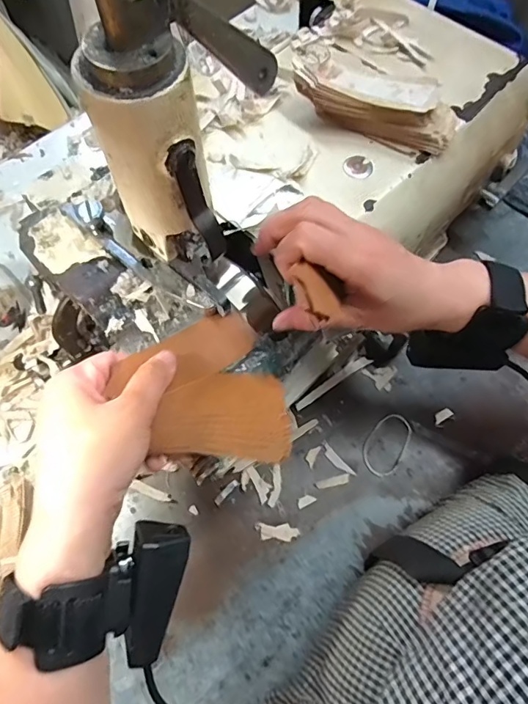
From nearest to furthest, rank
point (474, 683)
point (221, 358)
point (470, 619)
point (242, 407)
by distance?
point (474, 683)
point (470, 619)
point (242, 407)
point (221, 358)

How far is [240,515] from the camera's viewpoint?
0.416 m

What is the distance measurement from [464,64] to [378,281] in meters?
0.288

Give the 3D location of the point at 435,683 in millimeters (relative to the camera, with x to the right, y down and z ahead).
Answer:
(68, 131, 186)

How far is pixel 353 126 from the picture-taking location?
15.68 inches

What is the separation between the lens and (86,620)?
0.723ft

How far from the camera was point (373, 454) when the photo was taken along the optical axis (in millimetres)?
439

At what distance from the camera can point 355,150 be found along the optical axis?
395 millimetres

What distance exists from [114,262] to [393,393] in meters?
0.284

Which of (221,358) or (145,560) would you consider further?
(221,358)

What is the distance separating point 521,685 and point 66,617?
0.186 meters

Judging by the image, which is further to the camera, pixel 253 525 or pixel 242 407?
pixel 253 525

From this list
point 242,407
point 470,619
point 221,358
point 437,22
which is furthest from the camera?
point 437,22

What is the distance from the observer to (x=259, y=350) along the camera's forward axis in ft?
1.116

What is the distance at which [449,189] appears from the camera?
1.407 ft

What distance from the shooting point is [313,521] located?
16.38 inches

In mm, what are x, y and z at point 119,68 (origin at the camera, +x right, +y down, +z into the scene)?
(-57, -112, 187)

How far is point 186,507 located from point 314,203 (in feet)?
0.908

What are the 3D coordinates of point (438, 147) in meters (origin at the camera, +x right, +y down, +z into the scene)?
(0.144, -0.169, 0.389)

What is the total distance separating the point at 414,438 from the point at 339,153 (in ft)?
0.868

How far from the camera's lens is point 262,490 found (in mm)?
423

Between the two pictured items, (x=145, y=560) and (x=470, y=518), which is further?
(x=470, y=518)

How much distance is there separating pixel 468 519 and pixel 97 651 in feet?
0.765
